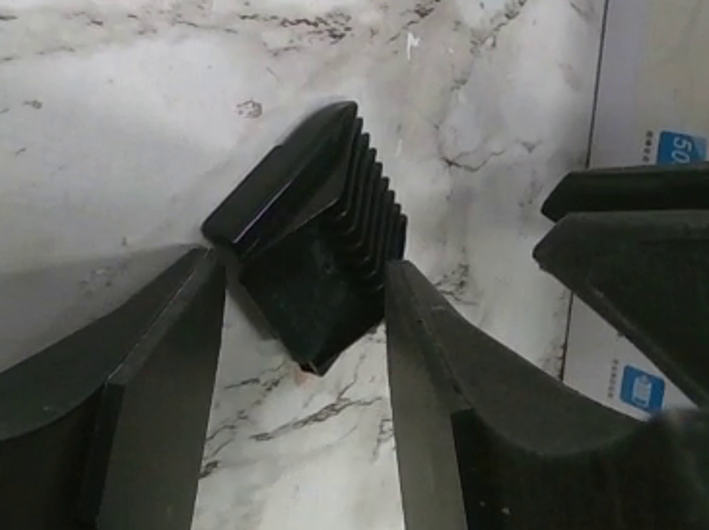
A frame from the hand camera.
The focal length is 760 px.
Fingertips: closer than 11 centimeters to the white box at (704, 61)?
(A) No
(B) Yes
A
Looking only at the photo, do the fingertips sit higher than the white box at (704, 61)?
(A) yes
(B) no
B
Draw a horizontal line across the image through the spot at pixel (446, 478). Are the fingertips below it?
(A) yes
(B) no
B
